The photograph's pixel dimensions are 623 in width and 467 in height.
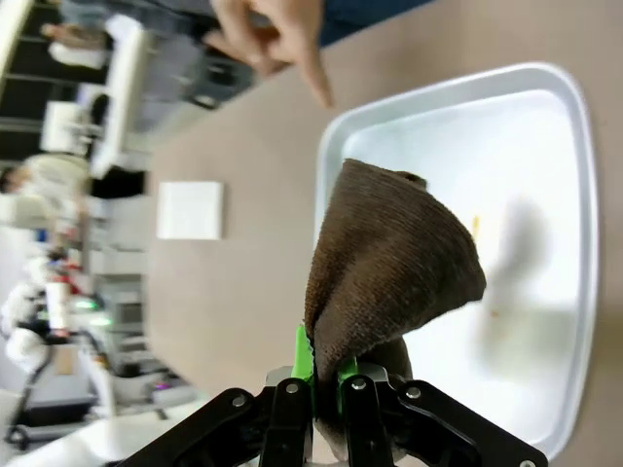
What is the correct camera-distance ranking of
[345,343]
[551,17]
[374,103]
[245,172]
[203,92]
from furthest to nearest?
[203,92] → [245,172] → [374,103] → [551,17] → [345,343]

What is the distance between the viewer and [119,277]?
2.224 meters

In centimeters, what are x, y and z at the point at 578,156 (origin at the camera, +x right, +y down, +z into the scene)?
(21.9, -6.9, 22.8)

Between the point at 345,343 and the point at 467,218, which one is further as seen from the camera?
the point at 467,218

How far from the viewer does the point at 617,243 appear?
0.206 meters

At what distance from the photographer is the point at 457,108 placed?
1.032 ft

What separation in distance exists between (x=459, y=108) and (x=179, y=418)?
904 mm

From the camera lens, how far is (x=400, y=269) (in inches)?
4.52

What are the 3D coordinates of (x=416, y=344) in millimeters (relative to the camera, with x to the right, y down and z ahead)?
(107, 107, 343)

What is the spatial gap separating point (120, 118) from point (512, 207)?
1.791 meters

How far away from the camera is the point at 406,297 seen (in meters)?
0.114

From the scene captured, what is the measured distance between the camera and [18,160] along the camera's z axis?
13.466 ft

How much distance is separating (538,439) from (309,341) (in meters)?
0.277

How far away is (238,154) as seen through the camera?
0.608 meters

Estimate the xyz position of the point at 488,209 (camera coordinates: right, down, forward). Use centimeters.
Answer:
(15.9, -2.8, 29.4)

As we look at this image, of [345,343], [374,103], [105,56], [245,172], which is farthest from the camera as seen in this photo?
[105,56]

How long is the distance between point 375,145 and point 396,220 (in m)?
0.292

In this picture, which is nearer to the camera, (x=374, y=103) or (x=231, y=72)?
(x=374, y=103)

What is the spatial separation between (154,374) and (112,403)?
368mm

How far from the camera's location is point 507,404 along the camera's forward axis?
0.268 meters

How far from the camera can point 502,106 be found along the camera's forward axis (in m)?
0.279

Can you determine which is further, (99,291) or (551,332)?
(99,291)

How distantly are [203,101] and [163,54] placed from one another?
111.0 cm
